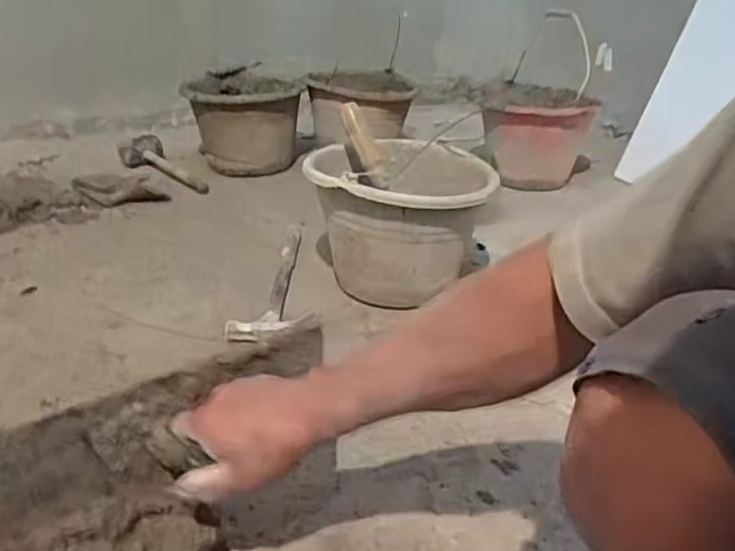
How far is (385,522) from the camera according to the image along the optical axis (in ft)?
1.954

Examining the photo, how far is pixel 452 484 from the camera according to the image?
637 millimetres

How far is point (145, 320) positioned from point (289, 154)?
76.4cm

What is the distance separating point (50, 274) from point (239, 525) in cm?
64.7

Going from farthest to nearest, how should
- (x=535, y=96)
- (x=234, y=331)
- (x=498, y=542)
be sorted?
(x=535, y=96) > (x=234, y=331) > (x=498, y=542)

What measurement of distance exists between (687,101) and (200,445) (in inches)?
57.01

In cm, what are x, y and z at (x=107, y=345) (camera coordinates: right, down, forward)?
(-35.6, 9.7, 86.0)

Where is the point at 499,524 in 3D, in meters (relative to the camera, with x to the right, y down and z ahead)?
(0.129, 0.244, 0.594)

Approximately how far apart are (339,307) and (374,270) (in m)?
0.139

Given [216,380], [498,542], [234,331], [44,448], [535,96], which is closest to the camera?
[44,448]

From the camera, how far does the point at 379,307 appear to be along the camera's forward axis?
0.938 m

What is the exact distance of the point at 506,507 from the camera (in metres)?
0.613

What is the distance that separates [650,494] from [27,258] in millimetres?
1105

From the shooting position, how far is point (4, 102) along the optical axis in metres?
1.658

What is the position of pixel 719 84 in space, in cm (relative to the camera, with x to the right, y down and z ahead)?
(83.8, -45.5, 143.7)

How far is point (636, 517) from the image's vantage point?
227 mm

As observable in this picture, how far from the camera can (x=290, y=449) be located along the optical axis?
1.402ft

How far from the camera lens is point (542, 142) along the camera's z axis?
135.2cm

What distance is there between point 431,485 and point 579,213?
42.34 inches

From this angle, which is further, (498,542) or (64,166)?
(64,166)

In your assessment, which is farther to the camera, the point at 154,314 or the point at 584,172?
the point at 584,172

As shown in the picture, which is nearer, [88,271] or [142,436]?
[142,436]

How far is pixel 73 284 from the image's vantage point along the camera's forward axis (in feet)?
3.299
